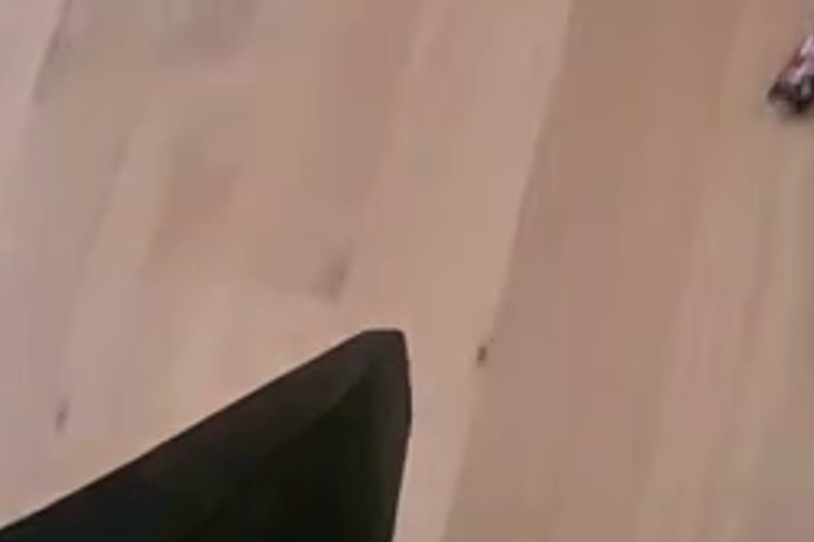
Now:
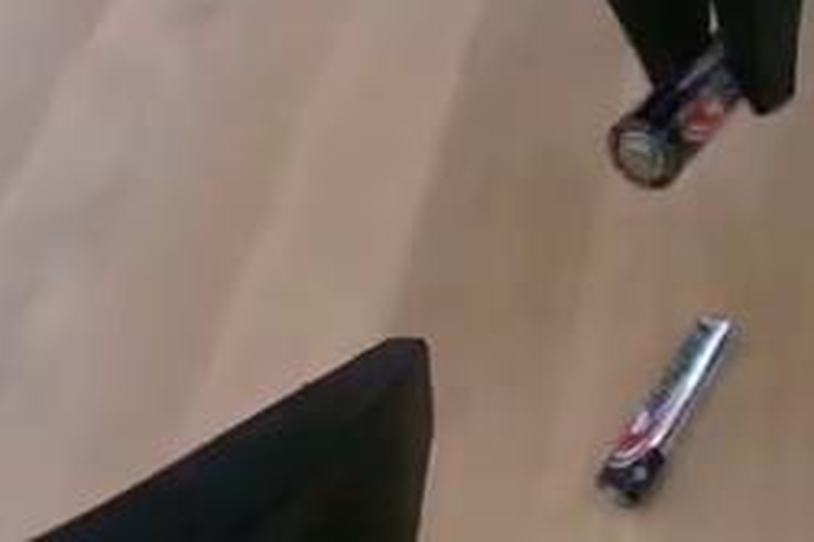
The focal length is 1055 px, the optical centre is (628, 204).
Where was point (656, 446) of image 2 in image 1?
out of view
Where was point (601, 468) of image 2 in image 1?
[773, 84]
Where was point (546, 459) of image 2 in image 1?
[725, 74]
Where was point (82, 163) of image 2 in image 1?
out of view
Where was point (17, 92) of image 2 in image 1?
out of view
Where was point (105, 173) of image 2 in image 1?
out of view
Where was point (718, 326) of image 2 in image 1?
out of view
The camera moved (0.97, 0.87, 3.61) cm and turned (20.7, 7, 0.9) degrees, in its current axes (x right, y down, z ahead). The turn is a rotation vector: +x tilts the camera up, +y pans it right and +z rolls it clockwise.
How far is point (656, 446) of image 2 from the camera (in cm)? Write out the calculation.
Match in image 1: out of view, so can't triangulate
Estimated depth: about 21.9 cm
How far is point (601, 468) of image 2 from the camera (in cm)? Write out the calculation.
Match in image 1: (773, 84)
Lens distortion: small
Corrected for the turn = (773, 84) rotated by (-20.7, -7, -0.9) degrees = (645, 470)
Disparity in x = 645 - 601 = 44 px
Pixels from centre = 645 - 628 = 17 px
Depth = (focal length * move right - pixels from centre * move ahead) / disparity = (1055 * 0.97 - 17 * 3.61) / 44 = (1023.35 - 61.37) / 44 = 961.98 / 44 = 21.9 cm
